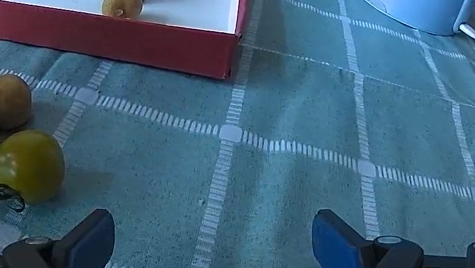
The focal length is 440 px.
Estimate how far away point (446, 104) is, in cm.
33.1
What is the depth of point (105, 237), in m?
0.12
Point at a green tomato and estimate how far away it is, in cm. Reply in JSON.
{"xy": [28, 162], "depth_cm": 18.2}
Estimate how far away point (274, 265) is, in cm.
19.8
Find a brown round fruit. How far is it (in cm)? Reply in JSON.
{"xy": [122, 1], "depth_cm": 30.8}
